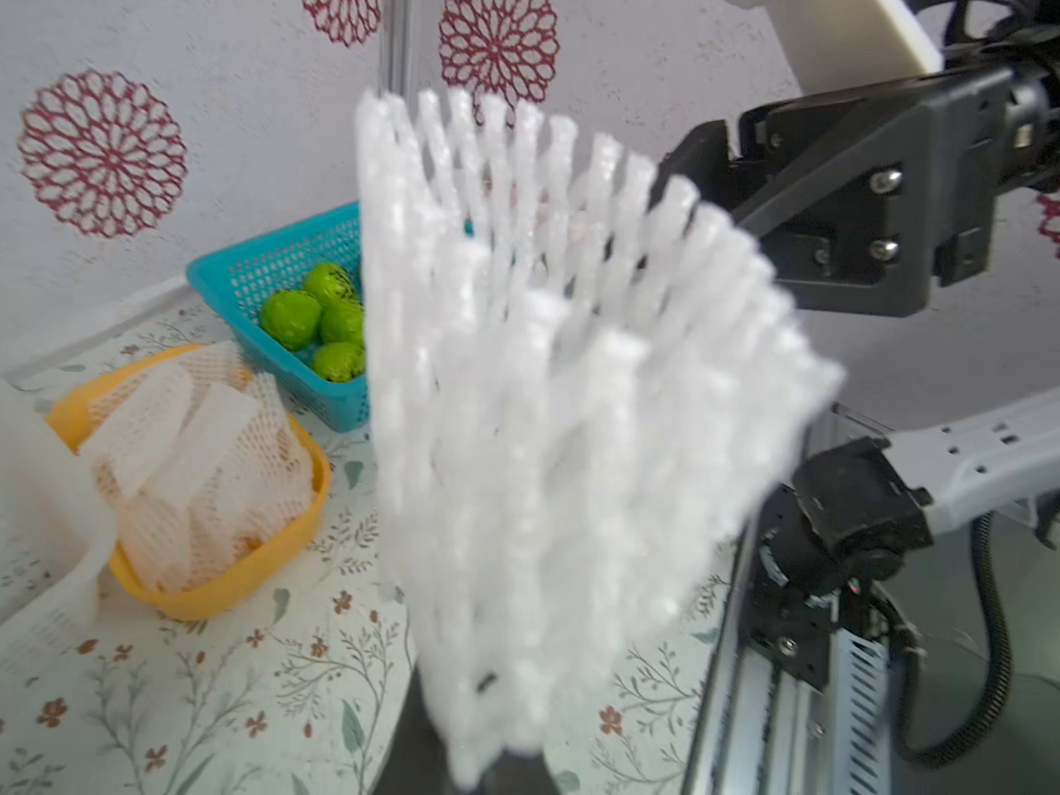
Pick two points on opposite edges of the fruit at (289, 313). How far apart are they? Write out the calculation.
Actual span: about 6.5 cm
Opposite edges: (270, 297), (314, 335)
Apparent span = sqrt((314 - 270)^2 + (335 - 297)^2) = 58 px
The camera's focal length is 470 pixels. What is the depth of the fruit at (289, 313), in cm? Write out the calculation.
Distance = focal length * actual span / apparent span = 470 * 6.5 / 58 = 52.7 cm
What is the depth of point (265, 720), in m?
0.34
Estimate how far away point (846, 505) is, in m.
0.37
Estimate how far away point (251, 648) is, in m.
0.36
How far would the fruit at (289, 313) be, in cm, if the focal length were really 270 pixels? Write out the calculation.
Distance = focal length * actual span / apparent span = 270 * 6.5 / 58 = 30.3 cm
